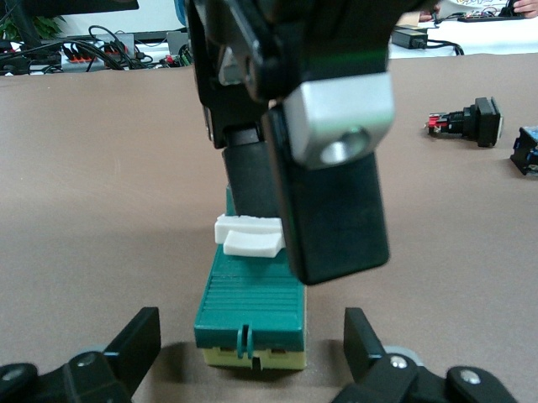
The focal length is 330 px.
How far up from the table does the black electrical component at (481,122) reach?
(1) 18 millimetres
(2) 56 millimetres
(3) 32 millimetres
3
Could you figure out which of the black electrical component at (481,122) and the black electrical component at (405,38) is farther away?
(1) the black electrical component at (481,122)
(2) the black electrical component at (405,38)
2
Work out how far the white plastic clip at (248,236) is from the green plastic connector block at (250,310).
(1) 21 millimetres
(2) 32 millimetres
2
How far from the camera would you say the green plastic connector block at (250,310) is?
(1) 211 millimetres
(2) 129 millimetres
2
